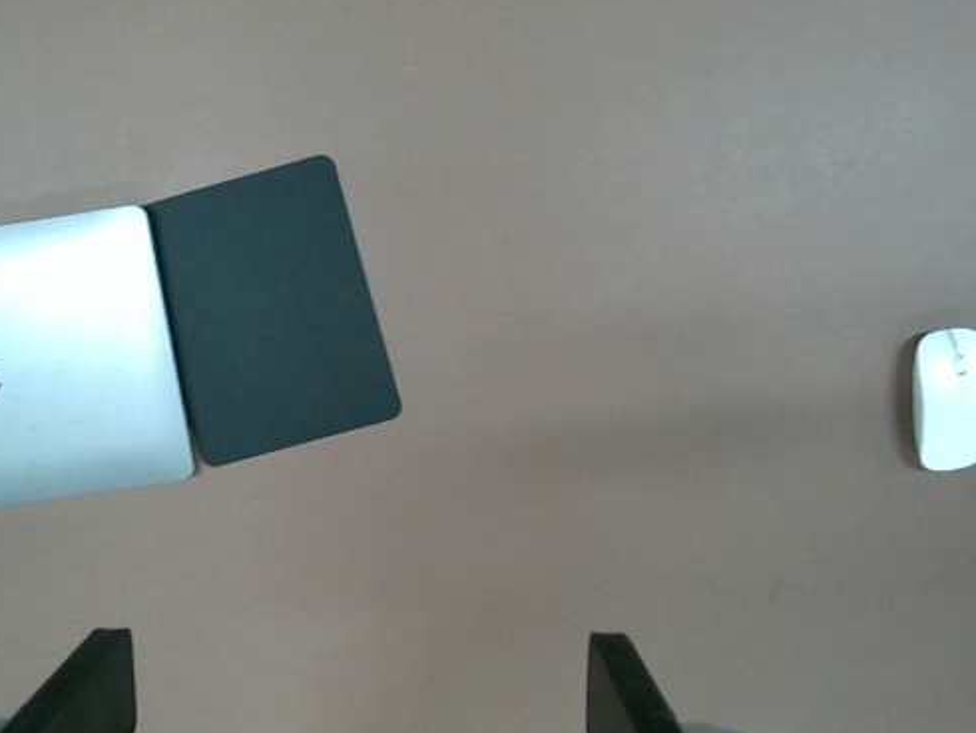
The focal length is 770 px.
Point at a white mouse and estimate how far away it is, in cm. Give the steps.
Pixel: (953, 377)
Opposite edges: (956, 329), (956, 469)
Size in pixels = 469 - 329 = 140 px
Physical size: about 11.0 cm
Depth = focal length * physical size / size in pixels = 770 * 11.0 / 140 = 60.5 cm
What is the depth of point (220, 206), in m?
0.578
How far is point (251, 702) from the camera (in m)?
0.634
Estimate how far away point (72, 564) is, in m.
0.615
